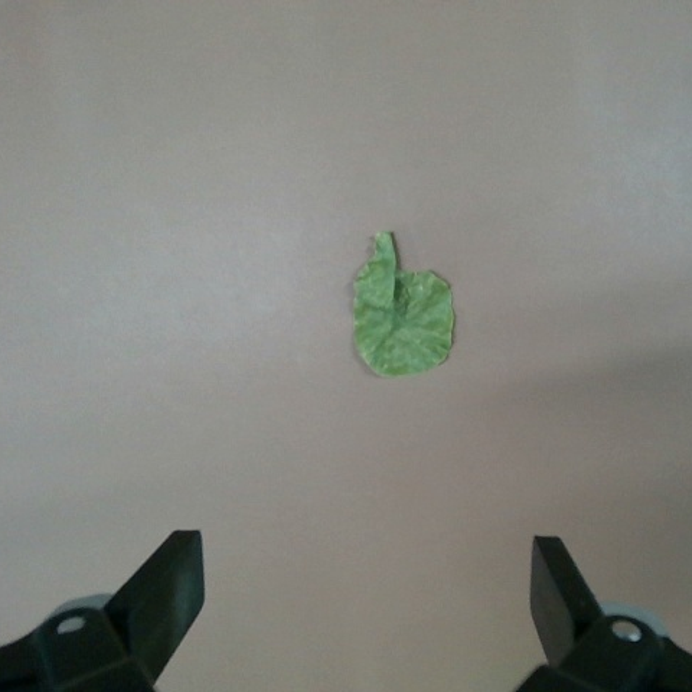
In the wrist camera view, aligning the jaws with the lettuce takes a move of 1 centimetre to the right and 7 centimetres up.
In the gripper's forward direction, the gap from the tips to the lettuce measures 42 centimetres.
